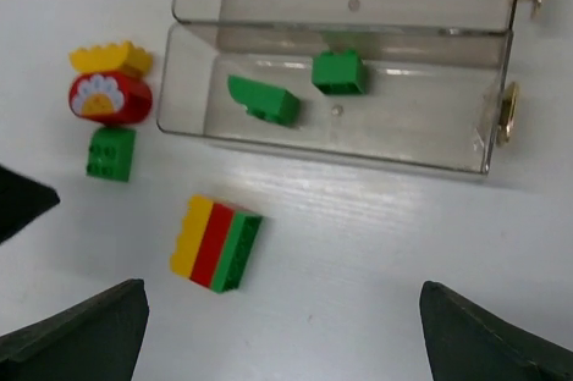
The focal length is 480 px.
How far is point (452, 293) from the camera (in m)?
0.130
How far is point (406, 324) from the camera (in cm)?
34.4
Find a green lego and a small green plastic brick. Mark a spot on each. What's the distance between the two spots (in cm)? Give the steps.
Green lego: pixel (271, 104), depth ≈ 34.0 cm
Small green plastic brick: pixel (111, 147), depth ≈ 40.3 cm
Gap across the image ≈ 14.0 cm
Depth gap = 40.3 − 34.0 = 6.3 cm
Total distance = √(gap across the image² + depth gap²) = √(14.0² + 6.3²) = 15.4 cm
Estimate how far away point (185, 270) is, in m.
0.369
